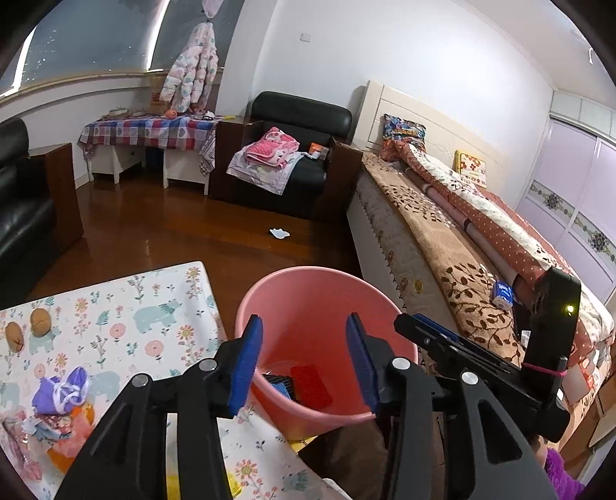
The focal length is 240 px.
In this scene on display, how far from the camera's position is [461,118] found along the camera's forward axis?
1.577 metres

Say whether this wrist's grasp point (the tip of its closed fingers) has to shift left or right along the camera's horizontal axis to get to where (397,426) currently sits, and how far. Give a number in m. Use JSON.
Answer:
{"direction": "right", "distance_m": 0.027}

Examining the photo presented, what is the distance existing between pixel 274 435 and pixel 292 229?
1298mm

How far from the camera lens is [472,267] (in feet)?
1.750

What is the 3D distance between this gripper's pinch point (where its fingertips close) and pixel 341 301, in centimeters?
24.2

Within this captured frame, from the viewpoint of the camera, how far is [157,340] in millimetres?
223

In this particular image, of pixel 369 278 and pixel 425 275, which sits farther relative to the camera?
pixel 369 278

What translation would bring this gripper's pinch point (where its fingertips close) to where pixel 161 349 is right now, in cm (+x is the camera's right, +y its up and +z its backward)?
(-16.1, -6.5, -8.7)

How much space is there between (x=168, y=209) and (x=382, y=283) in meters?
1.319

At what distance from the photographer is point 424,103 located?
1521 mm

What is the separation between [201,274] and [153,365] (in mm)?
147

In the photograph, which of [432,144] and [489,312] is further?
[432,144]

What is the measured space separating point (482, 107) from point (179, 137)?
2.661 metres

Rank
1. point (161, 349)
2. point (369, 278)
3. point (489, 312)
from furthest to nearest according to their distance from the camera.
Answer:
point (369, 278)
point (489, 312)
point (161, 349)

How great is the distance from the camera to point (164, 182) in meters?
1.466

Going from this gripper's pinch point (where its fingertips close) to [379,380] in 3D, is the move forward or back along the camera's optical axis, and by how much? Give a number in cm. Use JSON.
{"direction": "back", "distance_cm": 5.7}

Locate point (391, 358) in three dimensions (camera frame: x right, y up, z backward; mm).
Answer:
(33, -38, -82)

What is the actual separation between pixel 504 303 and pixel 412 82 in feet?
6.630

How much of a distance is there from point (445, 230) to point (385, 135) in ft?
4.221

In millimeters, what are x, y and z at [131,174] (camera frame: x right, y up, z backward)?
(-1550, 771, -1579)

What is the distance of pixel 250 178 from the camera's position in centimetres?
132.6

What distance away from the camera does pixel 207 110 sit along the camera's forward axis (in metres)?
1.603

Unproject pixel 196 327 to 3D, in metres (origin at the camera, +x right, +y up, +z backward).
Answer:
(-0.129, -0.078, -0.250)

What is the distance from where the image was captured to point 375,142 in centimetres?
172.7

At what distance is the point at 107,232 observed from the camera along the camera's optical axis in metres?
1.000

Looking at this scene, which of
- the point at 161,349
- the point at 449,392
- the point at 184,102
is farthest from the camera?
the point at 184,102

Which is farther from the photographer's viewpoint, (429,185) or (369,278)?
(429,185)
